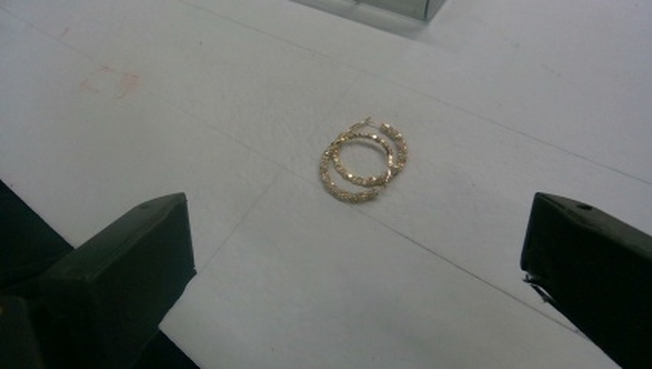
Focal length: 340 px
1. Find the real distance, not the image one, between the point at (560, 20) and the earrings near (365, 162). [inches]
Roughly 7.2in in a straight line.
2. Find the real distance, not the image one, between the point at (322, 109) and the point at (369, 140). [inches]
Roughly 1.6in in a straight line.
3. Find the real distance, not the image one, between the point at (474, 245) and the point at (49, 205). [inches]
Roughly 10.2in in a straight line.
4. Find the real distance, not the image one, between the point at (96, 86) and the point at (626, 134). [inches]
Roughly 14.3in in a straight line.
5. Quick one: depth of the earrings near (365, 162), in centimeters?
I'd estimate 20.2cm.
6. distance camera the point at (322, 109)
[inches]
Somewhere near 8.8in.
